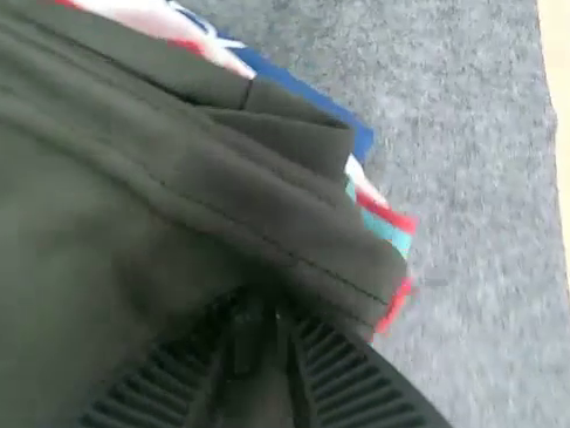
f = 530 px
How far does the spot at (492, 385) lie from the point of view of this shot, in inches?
about 11.0 inches
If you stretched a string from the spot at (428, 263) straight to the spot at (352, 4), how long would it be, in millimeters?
about 131 millimeters
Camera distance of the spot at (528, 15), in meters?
about 0.299 meters
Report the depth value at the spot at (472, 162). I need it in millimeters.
about 279 millimeters
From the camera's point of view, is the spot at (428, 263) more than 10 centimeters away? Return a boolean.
true
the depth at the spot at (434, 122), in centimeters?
about 26.7 centimeters
